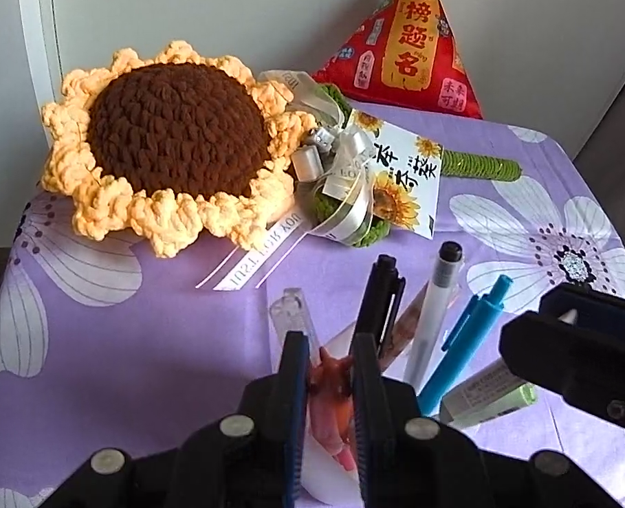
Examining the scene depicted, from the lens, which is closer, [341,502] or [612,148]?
[341,502]

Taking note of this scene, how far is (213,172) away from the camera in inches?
10.28

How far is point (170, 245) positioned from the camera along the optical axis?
0.789 ft

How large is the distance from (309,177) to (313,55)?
14.49 inches

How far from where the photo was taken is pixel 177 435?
0.21 m

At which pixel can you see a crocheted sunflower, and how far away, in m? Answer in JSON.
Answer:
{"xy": [170, 141], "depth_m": 0.246}

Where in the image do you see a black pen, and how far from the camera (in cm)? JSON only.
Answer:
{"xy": [379, 300], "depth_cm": 15.3}

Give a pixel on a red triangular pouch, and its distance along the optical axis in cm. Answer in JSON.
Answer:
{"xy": [412, 49], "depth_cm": 45.3}

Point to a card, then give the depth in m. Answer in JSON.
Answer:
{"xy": [405, 183], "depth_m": 0.327}

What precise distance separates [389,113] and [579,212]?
24.0 centimetres

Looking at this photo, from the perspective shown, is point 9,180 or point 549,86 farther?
point 549,86

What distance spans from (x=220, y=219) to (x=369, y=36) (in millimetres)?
358

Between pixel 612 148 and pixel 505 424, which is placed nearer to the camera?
pixel 505 424

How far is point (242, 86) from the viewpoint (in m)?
0.30

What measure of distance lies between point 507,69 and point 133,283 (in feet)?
2.25

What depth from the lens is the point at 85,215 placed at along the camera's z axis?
22.6cm

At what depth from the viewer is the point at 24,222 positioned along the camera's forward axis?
10.53 inches

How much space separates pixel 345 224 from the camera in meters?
0.28

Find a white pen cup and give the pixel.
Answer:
(329,482)

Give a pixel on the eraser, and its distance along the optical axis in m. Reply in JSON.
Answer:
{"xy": [487, 389], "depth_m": 0.133}

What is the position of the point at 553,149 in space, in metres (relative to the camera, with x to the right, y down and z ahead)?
(0.311, -0.134, 0.470)

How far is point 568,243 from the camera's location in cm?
36.4

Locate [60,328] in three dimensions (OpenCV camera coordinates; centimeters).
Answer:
(-16.0, 4.8, 23.0)
